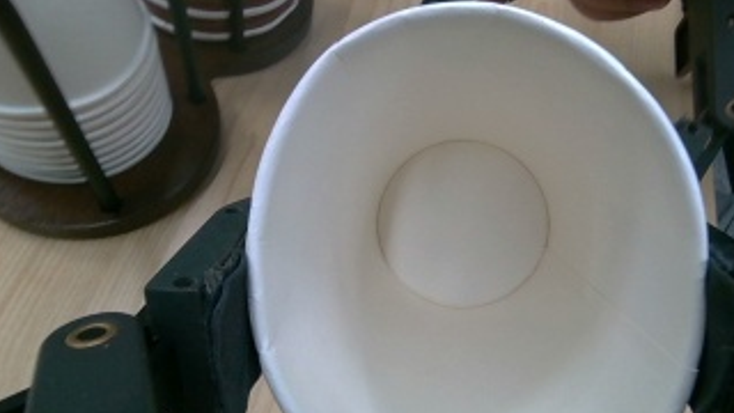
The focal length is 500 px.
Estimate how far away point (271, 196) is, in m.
0.075
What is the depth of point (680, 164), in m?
0.072
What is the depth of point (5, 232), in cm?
19.9
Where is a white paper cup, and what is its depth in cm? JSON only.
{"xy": [475, 292], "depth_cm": 12.5}
